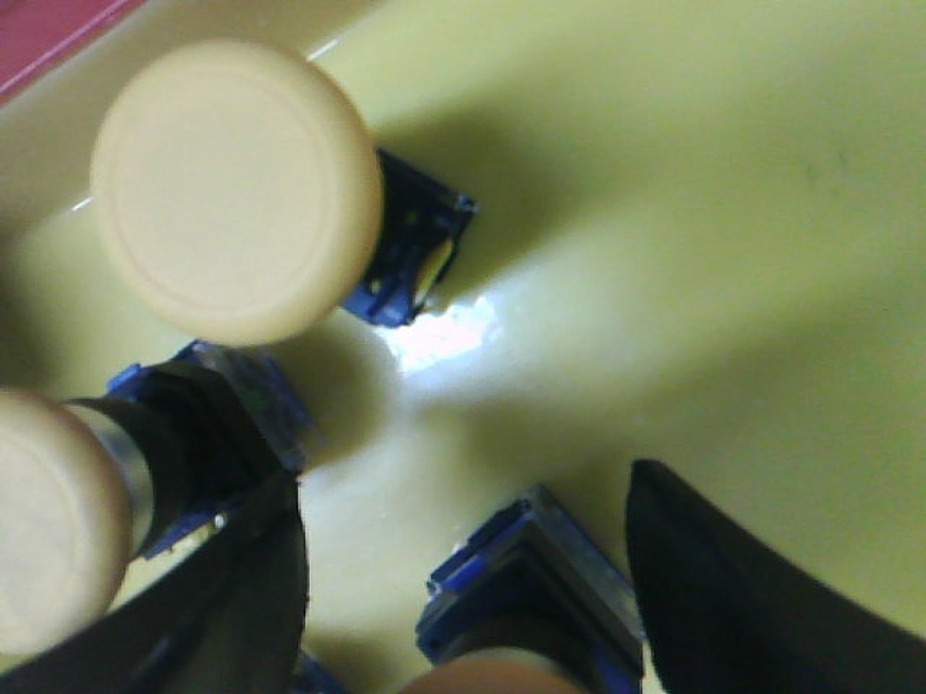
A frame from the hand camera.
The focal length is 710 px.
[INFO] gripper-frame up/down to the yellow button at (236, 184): Up by 5.6 cm
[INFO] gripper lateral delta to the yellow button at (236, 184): Left by 3.1 cm
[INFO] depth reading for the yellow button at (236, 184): 9.3 cm
